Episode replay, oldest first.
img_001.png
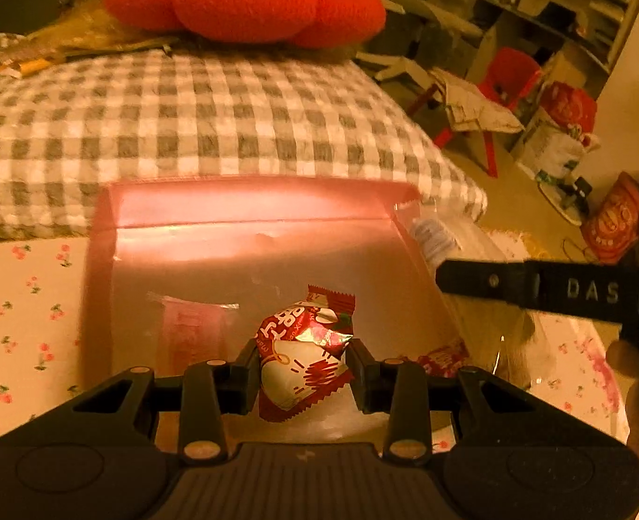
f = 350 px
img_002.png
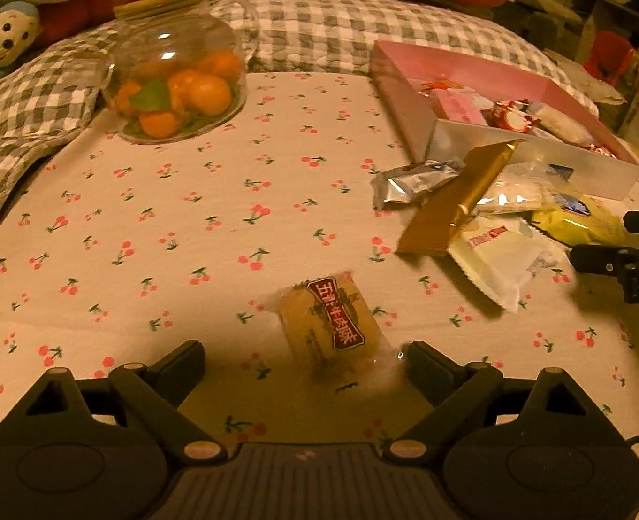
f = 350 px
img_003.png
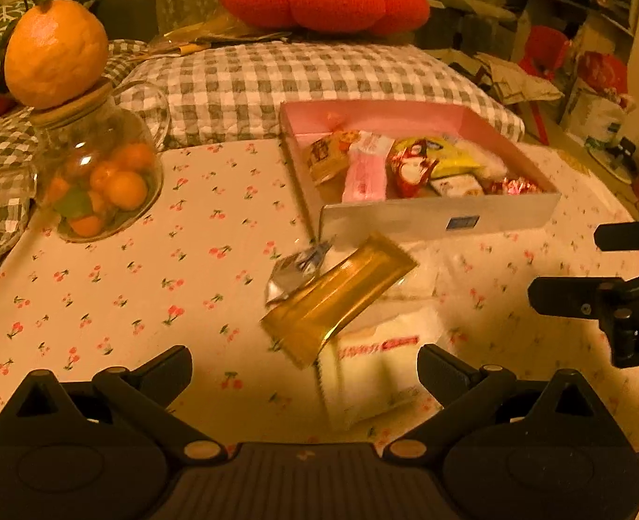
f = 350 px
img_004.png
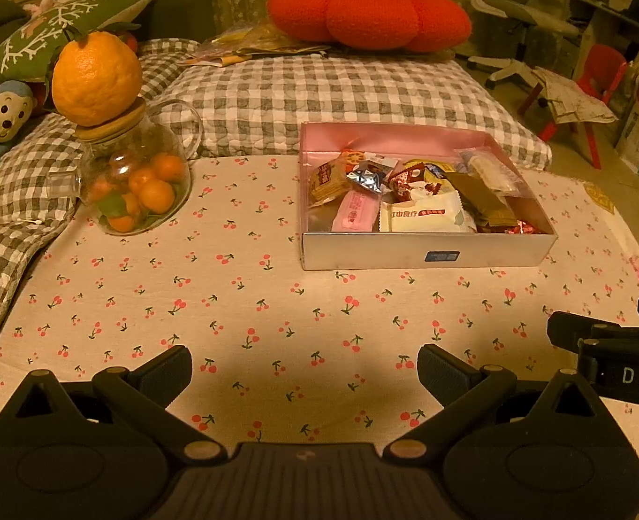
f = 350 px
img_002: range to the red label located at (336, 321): 15.9 centimetres
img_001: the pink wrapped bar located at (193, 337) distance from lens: 17.1 centimetres
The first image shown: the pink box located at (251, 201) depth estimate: 25.9 centimetres
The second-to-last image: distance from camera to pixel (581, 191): 38.0 centimetres
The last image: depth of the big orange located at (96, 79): 23.2 centimetres
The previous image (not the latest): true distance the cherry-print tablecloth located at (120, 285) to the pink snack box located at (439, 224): 26.1 centimetres
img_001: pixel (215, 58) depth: 31.3 centimetres
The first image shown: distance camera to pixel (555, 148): 122.8 centimetres
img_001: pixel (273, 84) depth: 29.2 centimetres
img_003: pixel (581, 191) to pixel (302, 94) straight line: 40.0 centimetres
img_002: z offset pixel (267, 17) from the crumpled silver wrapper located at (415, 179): 12.0 centimetres
